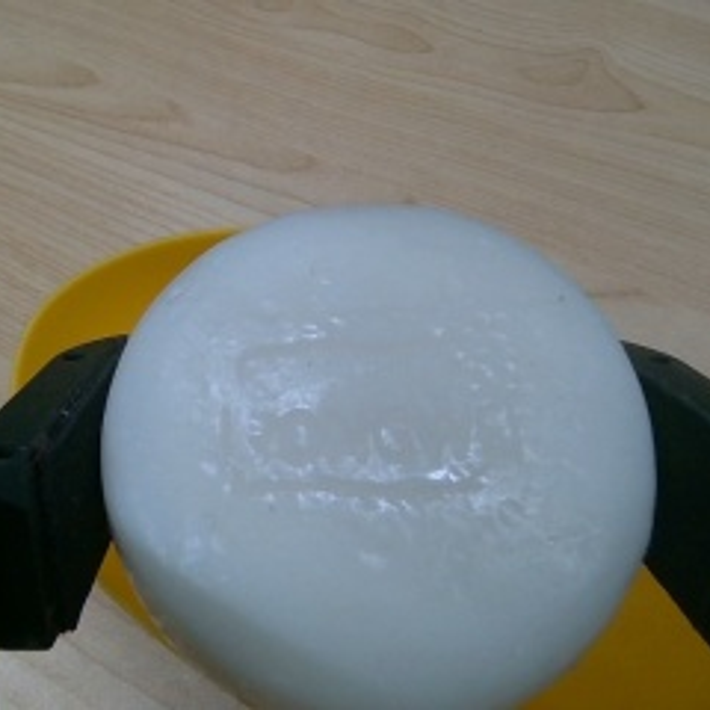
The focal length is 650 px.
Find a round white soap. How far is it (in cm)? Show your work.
Pixel: (380, 442)
Opposite edges: (105, 458), (652, 458)
Size in pixels = 652 − 105 = 547 px
Physical size ≈ 6.2 cm
Depth = focal length × physical size / size in pixels = 650 × 6.2 / 547 = 7.4 cm
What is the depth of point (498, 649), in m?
0.062
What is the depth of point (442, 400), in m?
0.069
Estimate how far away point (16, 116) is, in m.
0.213
